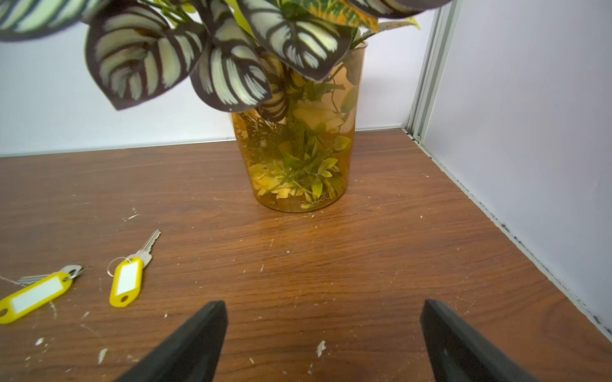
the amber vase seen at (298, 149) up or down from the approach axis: up
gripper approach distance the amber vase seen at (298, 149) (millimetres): 169
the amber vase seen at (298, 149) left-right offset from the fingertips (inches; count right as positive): -1.0
